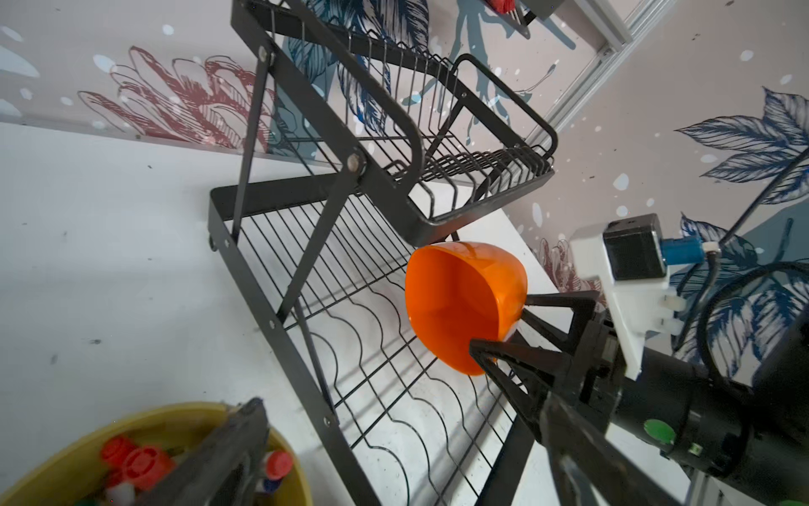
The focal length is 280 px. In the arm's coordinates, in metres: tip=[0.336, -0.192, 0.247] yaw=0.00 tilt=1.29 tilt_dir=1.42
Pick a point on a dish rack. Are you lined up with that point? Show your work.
Dish rack: pixel (316, 238)
Where the gripper would land if it went straight down: (271, 499)
Gap right in the picture ≈ -0.036 m (measured in the arm's xy plane; from this camera angle, the point appears right of the landing spot)
Gap up in the picture ≈ 0.110 m
Picture right, in the arm's axes = (cos(yaw), sin(yaw)) = (cos(0.00), sin(0.00)) = (1.000, 0.000)
Picture up, in the arm's axes = (-sin(yaw), cos(yaw)) = (0.000, 1.000)
Move = gap right × picture right + gap up × picture up = -0.036 × (1.000, 0.000) + 0.110 × (0.000, 1.000) = (-0.036, 0.110) m
New position = tip + move = (0.336, -0.192) + (-0.036, 0.110) = (0.300, -0.082) m
Length of the move = √((-0.036)² + 0.110²) = 0.116 m
Lined up (within 0.02 m)? 0.116 ≥ 0.02, so no
